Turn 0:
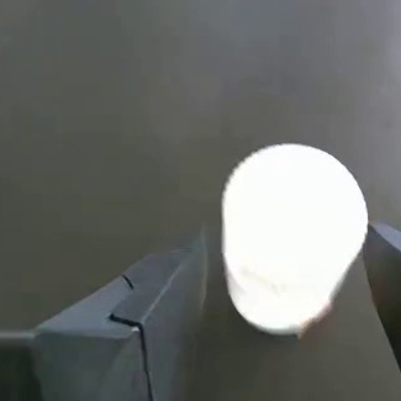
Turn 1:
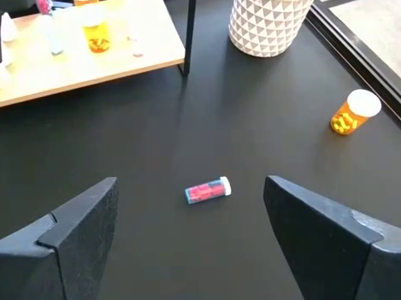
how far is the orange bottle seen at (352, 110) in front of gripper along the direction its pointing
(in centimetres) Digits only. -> 30.7
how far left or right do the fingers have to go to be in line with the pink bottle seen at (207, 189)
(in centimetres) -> right 4.0
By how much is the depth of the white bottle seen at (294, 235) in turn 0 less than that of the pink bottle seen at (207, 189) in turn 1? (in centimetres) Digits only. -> 31.1
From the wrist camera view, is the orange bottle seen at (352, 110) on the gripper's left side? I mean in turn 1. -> No.
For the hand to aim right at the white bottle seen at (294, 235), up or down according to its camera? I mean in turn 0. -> up
